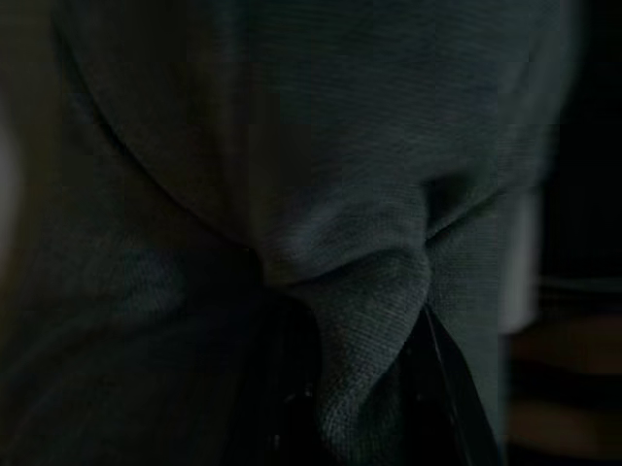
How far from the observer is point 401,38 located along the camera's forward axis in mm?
60

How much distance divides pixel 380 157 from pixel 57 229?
7.7cm

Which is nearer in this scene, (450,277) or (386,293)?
(386,293)

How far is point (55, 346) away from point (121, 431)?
0.027m

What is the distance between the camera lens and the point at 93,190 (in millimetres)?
90

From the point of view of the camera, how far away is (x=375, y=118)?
0.063 meters

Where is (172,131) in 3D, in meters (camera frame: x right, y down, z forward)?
(-0.028, -0.020, 0.079)

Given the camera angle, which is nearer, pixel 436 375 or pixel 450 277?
pixel 436 375

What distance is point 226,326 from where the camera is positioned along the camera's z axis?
0.091m

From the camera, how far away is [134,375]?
0.089 meters

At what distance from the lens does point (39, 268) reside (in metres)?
0.095

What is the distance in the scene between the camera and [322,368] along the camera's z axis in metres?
0.069

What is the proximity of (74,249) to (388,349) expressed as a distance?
75mm

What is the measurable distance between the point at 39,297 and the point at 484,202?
107 millimetres

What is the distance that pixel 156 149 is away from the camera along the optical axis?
0.269 feet

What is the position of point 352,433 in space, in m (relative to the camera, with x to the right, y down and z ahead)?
(0.006, 0.034, 0.066)

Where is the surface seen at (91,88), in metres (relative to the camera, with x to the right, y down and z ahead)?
(-0.045, -0.029, 0.081)

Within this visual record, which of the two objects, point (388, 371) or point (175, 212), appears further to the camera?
point (175, 212)

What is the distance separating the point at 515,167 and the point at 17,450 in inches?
5.13

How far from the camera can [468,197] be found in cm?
8.5
